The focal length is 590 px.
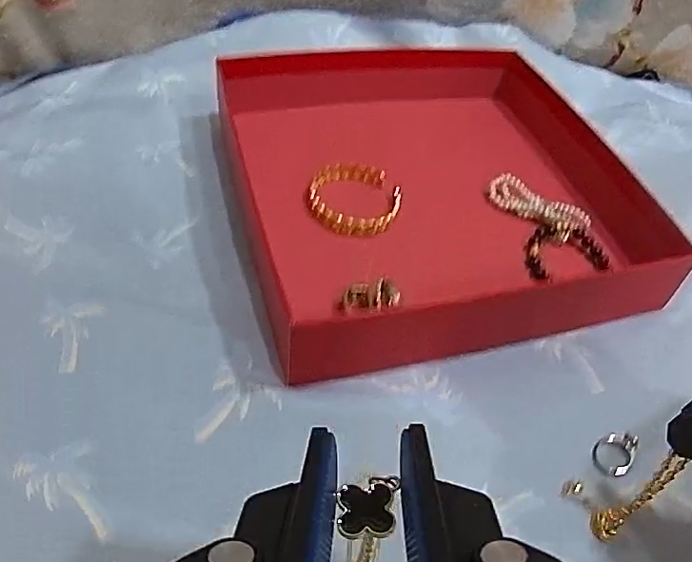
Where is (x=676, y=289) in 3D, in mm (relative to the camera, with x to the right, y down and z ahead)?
(199, 4, 313)

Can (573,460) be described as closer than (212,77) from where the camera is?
Yes

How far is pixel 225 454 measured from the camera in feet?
0.77

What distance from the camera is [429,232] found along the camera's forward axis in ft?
1.14

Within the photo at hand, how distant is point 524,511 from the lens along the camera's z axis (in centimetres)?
22.1

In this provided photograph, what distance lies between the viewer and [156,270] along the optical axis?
0.32 m

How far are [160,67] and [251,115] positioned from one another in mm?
118

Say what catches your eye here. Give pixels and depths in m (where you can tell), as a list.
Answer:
- gold chain (638,497)
- red tray (490,331): 0.276 m
- black clover pendant (366,509)
- silver ring (614,455)
- gold bangle (354,203)

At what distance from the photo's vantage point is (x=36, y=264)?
0.31 meters

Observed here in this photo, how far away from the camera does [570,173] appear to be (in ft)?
1.30

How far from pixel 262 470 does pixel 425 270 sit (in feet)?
0.50

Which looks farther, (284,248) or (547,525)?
(284,248)

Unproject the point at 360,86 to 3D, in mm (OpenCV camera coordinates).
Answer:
(10, -148, 427)

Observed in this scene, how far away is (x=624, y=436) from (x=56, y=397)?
0.27 metres

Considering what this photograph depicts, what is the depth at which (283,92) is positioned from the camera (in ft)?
1.35

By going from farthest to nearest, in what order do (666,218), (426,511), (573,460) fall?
(666,218) > (573,460) > (426,511)

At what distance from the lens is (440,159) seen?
0.40 meters

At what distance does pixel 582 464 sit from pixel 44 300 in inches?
11.23
